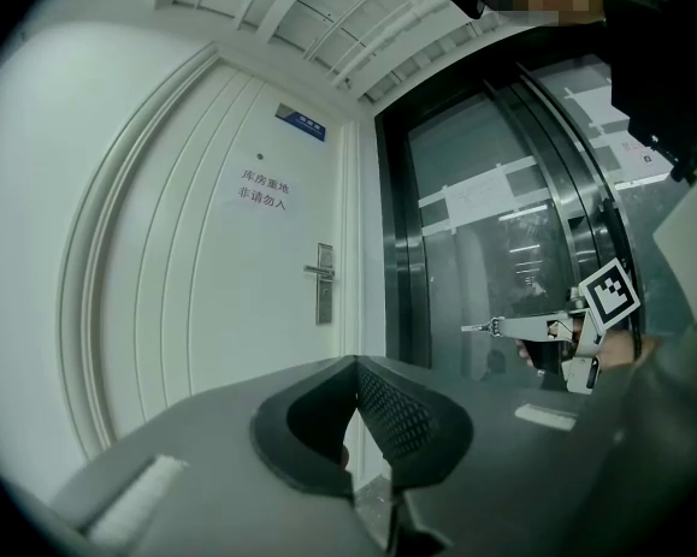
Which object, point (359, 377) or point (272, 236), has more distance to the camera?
The farther one is point (272, 236).
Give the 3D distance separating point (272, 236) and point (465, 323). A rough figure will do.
35 in or so.
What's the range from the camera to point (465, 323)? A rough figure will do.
Looks like 28 in.
